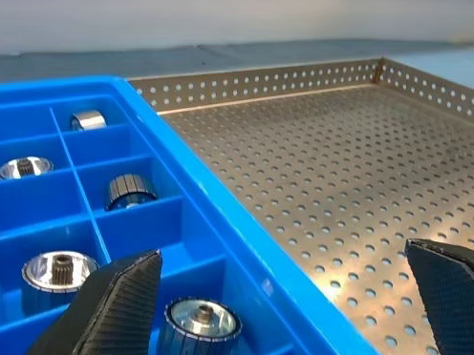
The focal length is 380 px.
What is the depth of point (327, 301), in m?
0.150
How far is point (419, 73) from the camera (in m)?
0.547
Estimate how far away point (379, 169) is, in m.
0.367
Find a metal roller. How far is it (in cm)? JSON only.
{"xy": [200, 334], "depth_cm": 16.8}
